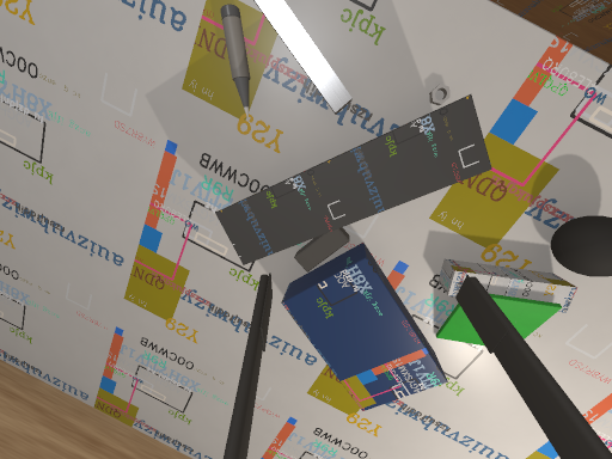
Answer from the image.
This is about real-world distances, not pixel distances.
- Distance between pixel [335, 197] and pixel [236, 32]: 195 millimeters
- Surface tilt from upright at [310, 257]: 89 deg
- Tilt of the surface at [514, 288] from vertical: 90 deg
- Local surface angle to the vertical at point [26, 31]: 90 deg
